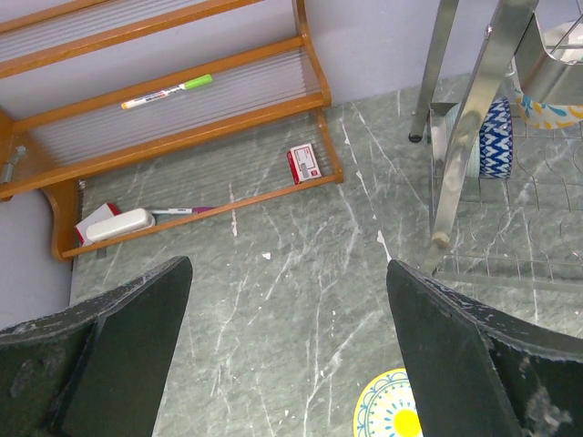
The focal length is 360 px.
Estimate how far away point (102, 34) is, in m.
0.400
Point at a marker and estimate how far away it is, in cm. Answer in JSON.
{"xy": [205, 79], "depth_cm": 53.1}
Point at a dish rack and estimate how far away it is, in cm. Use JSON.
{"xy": [508, 232], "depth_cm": 52.8}
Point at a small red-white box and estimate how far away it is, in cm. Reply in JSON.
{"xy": [302, 161], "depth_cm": 60.2}
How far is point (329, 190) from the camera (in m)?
0.601
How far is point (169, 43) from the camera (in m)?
0.518
